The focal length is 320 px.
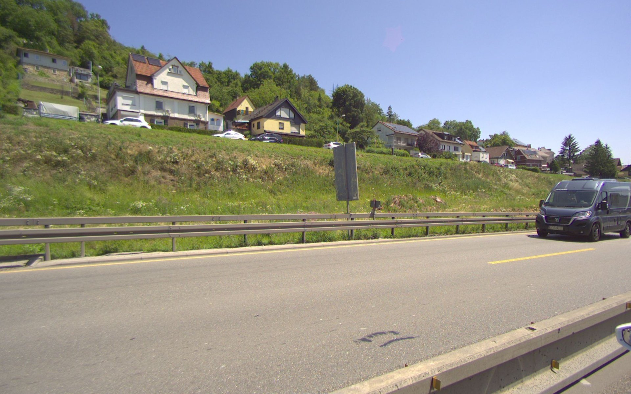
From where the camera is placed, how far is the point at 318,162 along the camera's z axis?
3538 cm

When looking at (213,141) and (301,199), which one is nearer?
(301,199)

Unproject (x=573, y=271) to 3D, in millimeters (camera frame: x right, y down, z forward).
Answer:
(5559, 1504, 7043)

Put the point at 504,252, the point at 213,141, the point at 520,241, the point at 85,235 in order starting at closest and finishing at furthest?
the point at 85,235 < the point at 504,252 < the point at 520,241 < the point at 213,141

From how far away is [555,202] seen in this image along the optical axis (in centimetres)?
1427

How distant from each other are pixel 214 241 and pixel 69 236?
3.43 m

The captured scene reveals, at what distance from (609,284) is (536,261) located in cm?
204

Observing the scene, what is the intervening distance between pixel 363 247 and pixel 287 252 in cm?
235

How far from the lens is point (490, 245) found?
1058 centimetres

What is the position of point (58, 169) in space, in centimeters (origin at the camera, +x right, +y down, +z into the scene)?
(-1556, -172, 1941)

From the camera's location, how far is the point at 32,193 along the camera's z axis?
1613cm

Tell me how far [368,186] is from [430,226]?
1961cm

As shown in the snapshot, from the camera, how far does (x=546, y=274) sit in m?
6.63

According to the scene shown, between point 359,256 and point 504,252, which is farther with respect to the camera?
point 504,252

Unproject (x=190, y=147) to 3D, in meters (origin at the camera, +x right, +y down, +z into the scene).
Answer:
(-10.86, -4.21, 27.53)

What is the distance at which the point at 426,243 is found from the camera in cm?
1075

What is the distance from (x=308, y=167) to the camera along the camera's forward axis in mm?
33039

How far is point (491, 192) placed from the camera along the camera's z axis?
4385cm

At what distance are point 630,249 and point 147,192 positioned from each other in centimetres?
2246

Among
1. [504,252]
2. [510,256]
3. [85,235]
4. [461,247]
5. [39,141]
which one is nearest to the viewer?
[85,235]

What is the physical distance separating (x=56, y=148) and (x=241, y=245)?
1841 cm

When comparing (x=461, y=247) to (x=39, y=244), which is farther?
(x=461, y=247)

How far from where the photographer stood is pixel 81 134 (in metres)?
23.3
